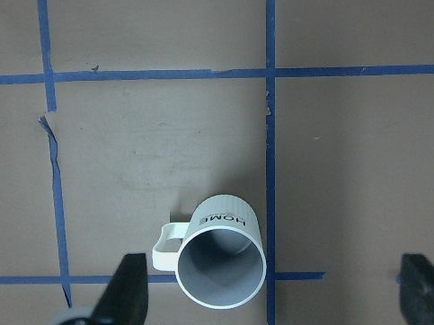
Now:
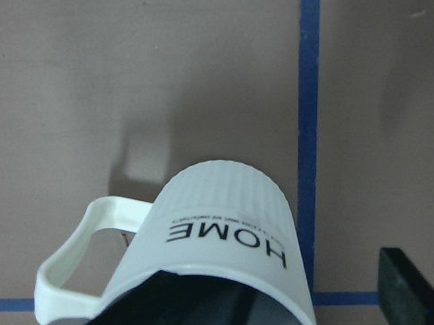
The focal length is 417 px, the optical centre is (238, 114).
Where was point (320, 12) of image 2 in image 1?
[274, 136]
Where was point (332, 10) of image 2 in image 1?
[280, 135]
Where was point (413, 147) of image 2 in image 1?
[319, 196]
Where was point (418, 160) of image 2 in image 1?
[322, 202]
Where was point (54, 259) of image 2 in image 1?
[158, 244]
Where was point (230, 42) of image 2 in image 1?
[235, 148]
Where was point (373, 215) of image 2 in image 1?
[303, 230]
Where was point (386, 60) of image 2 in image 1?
[304, 157]
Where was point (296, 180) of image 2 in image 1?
[265, 212]
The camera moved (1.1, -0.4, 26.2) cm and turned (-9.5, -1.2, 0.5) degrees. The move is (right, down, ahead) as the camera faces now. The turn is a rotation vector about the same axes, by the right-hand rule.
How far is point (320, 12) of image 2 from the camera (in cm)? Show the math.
Match in image 1: (274, 136)
Lens distortion: small
Corrected for the turn = (274, 136) rotated by (9.5, 1.2, -0.5) degrees = (283, 66)
Shift in y = 66 - 12 = 54 px
Pixels from centre = 66 - 114 = -48 px
Depth = (focal length * move down - pixels from centre * move ahead) / shift = (417 * (-0.4) - (-48) * 26.2) / 54 = (-166.8 - (-1257.6)) / 54 = 1090.8 / 54 = 20.2 cm
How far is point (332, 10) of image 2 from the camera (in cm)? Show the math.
Match in image 1: (280, 135)
Lens distortion: small
Corrected for the turn = (280, 135) rotated by (9.5, 1.2, -0.5) degrees = (289, 65)
Shift in y = 65 - 10 = 55 px
Pixels from centre = 65 - 114 = -49 px
Depth = (focal length * move down - pixels from centre * move ahead) / shift = (417 * (-0.4) - (-49) * 26.2) / 55 = (-166.8 - (-1283.8)) / 55 = 1117 / 55 = 20.3 cm
